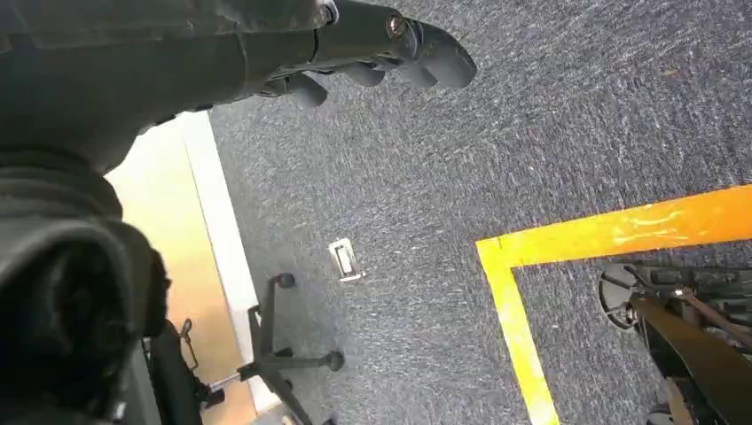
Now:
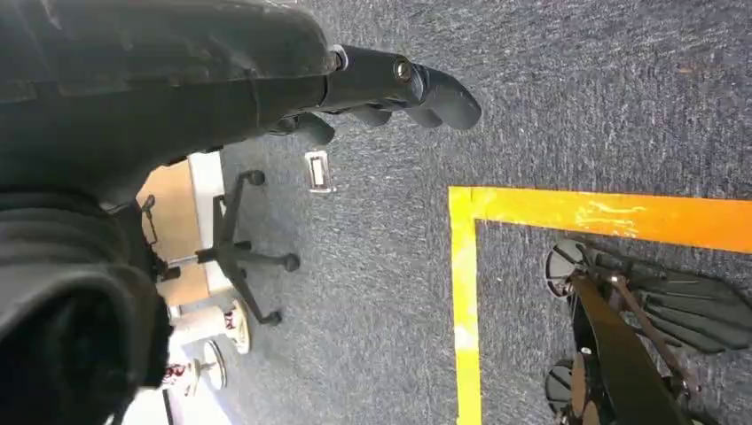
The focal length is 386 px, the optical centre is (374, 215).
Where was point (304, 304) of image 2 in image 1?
[357, 404]
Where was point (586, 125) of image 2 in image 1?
[593, 146]
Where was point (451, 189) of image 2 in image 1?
[479, 243]
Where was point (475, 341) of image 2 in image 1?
[550, 405]
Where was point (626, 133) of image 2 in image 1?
[635, 143]
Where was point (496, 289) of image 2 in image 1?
[555, 339]
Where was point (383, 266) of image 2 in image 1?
[429, 341]
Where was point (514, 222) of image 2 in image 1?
[552, 261]
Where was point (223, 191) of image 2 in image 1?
[256, 302]
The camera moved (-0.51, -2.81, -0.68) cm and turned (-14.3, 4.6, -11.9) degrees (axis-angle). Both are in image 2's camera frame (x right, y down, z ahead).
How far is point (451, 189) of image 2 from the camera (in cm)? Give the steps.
In image 1: (479, 243)
Lens distortion: small
Without the rotation = (479, 243) rotated by (14.3, -4.6, 11.9) degrees = (449, 165)
Parallax in y = 165 - 189 = -24 px
Pixels from centre = 165 - 215 = -50 px
Depth = (focal length * move down - pixels from centre * move ahead) / parallax = (386 * (-2.81) - (-50) * (-0.68)) / (-24) = (-1084.66 - 34) / (-24) = -1118.66 / (-24) = 46.6 cm
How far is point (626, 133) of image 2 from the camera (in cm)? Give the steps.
In image 1: (635, 143)
Lens distortion: small
Without the rotation = (635, 143) rotated by (14.3, -4.6, 11.9) degrees = (625, 99)
Parallax in y = 99 - 133 = -34 px
Pixels from centre = 99 - 215 = -116 px
Depth = (focal length * move down - pixels from centre * move ahead) / parallax = (386 * (-2.81) - (-116) * (-0.68)) / (-34) = (-1084.66 - 78.88) / (-34) = -1163.54 / (-34) = 34.2 cm
